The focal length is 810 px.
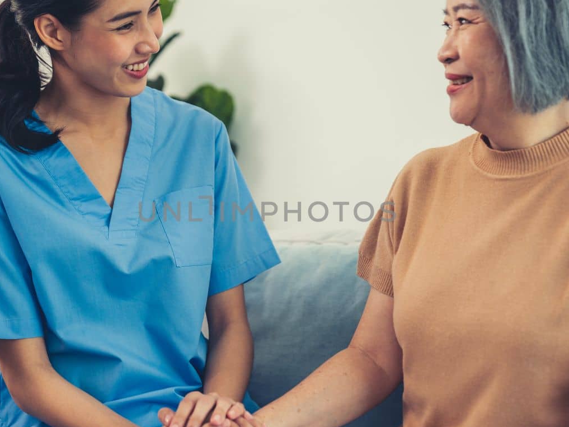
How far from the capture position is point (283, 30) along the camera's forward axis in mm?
2619

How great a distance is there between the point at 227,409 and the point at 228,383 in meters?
0.15

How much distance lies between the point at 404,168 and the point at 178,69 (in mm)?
1784

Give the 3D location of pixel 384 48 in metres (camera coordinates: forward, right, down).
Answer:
(2.44, 0.30, -0.49)

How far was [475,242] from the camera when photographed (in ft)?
3.37

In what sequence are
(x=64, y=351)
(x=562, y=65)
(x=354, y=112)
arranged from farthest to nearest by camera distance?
1. (x=354, y=112)
2. (x=64, y=351)
3. (x=562, y=65)

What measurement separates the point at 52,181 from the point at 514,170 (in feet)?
2.11

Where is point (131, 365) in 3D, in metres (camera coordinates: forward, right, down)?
(1.15, -0.22, 0.22)

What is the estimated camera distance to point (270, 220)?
271 centimetres

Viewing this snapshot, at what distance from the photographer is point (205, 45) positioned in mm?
2784

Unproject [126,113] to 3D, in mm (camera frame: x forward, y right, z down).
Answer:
(1285, -250, -159)

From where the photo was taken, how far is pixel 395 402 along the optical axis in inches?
50.8

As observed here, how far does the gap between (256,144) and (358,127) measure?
1.25ft

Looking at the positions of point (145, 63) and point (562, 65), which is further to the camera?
point (145, 63)

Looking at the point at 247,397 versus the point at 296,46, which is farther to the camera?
the point at 296,46

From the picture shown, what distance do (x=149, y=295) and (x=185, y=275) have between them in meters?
0.06

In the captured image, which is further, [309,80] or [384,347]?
[309,80]

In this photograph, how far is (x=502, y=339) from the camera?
0.95m

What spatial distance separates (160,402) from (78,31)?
0.55m

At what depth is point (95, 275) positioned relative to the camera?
45.1 inches

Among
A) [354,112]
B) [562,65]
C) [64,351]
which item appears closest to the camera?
[562,65]

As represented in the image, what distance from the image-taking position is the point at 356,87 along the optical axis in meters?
2.50

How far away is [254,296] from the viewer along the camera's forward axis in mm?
1435
